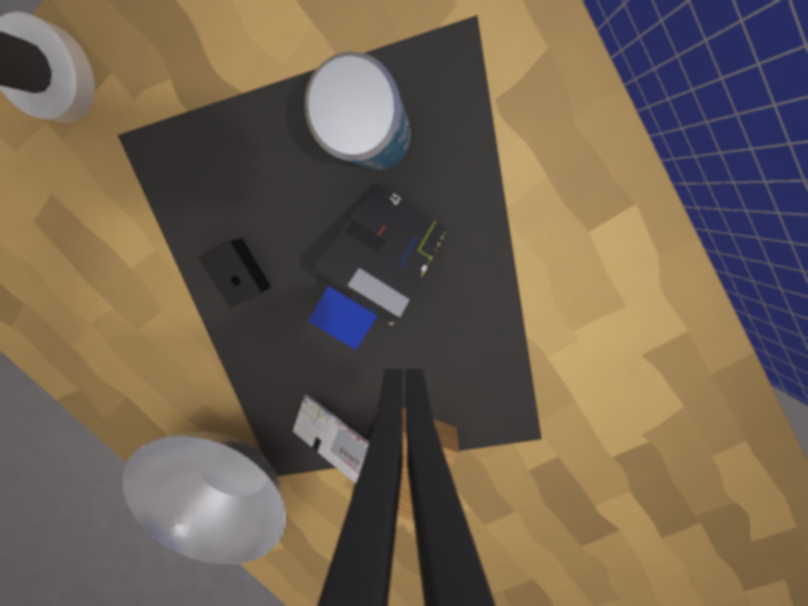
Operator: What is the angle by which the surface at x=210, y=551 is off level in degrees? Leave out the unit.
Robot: 63
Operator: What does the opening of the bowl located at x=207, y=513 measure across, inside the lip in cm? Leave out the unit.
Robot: 21.4
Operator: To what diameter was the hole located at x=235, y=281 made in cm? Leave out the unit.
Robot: 1.2
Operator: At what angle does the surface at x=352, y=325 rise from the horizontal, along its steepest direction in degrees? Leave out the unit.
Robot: 0
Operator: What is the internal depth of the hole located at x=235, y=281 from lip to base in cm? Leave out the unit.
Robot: 1.5
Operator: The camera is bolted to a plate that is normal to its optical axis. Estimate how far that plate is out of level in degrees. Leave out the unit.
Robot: 19
